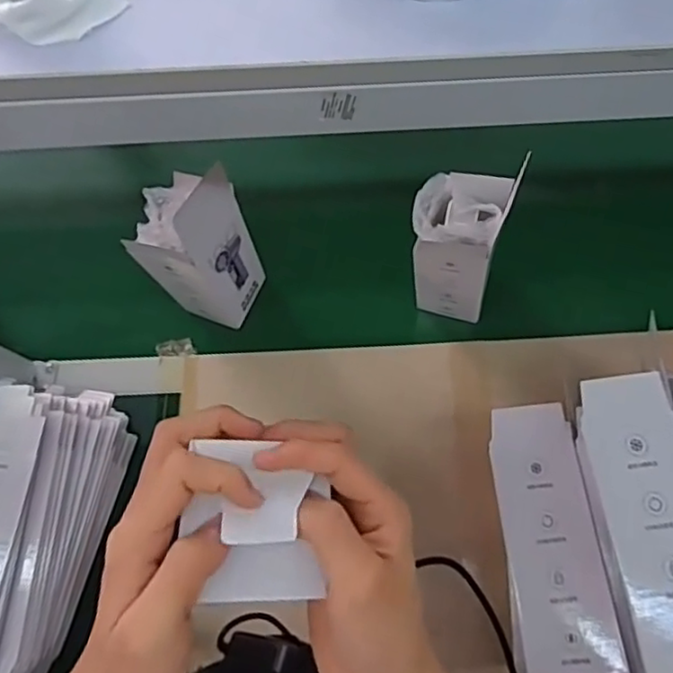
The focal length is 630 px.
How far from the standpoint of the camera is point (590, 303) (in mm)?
967

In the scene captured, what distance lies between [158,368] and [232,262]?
161mm

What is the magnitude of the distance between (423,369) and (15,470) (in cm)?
40.2

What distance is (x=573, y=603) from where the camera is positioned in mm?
495

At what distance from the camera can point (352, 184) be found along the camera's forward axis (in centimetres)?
83.7

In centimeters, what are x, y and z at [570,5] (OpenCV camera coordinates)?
(11.5, -16.2, 28.1)

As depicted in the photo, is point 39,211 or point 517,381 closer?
point 517,381

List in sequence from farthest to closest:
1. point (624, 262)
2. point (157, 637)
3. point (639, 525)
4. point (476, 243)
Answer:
point (624, 262)
point (476, 243)
point (639, 525)
point (157, 637)

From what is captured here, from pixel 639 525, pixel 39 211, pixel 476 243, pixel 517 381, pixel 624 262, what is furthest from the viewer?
pixel 624 262

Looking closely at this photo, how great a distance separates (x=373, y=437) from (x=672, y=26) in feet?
1.638

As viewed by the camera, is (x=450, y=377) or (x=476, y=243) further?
(x=450, y=377)

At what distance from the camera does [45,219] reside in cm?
78.7

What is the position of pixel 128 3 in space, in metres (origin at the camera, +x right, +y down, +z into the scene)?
(-0.103, -0.166, 0.297)

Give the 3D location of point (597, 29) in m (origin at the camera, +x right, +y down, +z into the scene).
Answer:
(0.125, -0.147, 0.275)

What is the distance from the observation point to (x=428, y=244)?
58.1 centimetres

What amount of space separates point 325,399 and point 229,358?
0.119 meters

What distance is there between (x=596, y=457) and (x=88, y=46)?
0.422m

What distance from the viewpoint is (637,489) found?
452 millimetres

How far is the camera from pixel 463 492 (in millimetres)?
644

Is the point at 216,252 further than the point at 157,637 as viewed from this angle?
Yes

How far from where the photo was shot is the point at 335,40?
286mm

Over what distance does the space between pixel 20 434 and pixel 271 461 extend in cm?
39.3

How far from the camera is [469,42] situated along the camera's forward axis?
0.903ft
